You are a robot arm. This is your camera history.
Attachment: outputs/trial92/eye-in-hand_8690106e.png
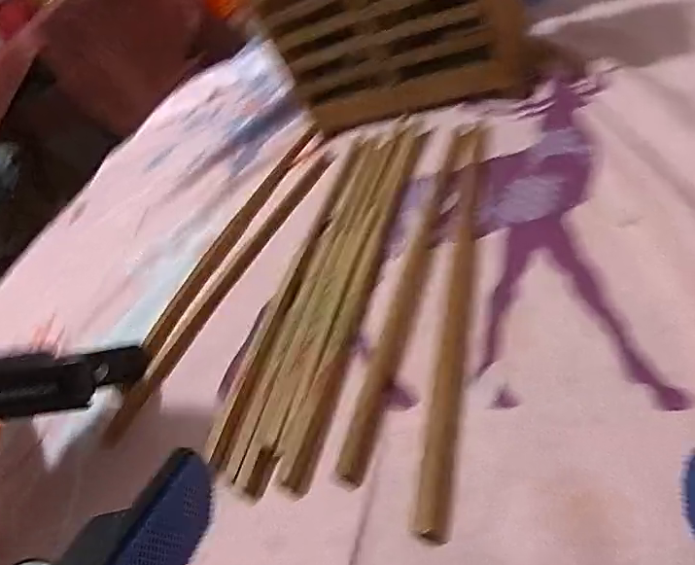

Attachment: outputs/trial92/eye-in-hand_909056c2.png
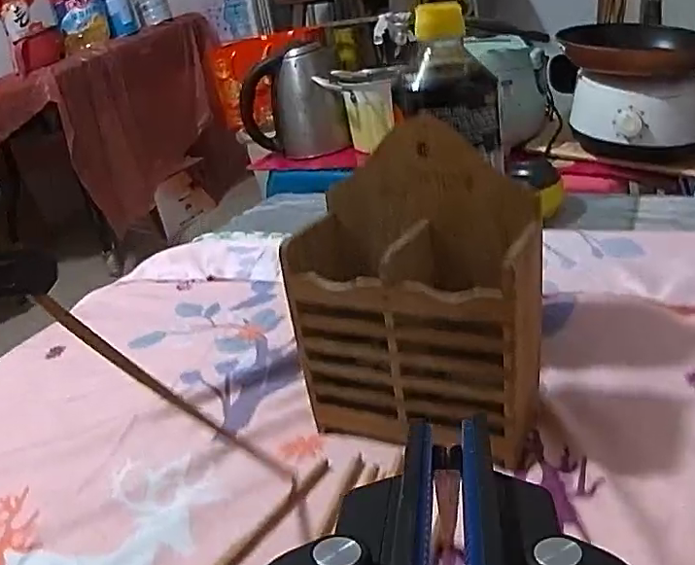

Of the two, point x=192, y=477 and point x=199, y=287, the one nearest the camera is point x=192, y=477.
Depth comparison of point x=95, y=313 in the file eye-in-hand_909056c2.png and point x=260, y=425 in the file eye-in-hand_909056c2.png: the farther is point x=95, y=313 in the file eye-in-hand_909056c2.png.
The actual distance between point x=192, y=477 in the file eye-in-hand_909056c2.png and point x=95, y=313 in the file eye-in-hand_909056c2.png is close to 341 millimetres.
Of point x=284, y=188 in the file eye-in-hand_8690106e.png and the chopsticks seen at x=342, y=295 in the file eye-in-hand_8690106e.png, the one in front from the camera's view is the chopsticks seen at x=342, y=295 in the file eye-in-hand_8690106e.png.
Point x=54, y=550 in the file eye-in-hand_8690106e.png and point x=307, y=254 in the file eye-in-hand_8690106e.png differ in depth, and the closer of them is point x=54, y=550 in the file eye-in-hand_8690106e.png.
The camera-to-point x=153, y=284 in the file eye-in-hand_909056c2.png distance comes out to 695 millimetres.
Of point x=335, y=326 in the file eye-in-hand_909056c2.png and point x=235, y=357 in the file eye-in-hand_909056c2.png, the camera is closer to point x=335, y=326 in the file eye-in-hand_909056c2.png.
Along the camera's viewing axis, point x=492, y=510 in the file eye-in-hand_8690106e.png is 145 millimetres out.
